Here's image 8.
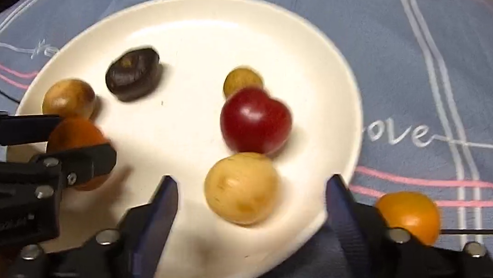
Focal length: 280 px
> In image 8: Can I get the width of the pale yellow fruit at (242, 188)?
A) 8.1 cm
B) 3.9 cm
B)
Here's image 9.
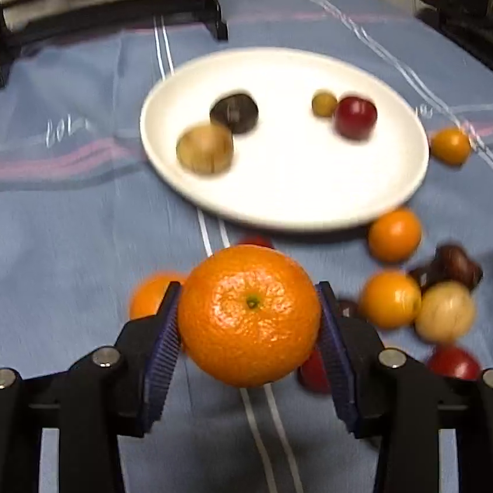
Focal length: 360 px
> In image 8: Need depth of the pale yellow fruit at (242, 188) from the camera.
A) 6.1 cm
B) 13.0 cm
B)
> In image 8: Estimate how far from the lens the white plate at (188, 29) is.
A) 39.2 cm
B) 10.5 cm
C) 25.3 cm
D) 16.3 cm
C)
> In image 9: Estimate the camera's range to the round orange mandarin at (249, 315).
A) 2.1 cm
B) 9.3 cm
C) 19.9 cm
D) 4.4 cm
B)
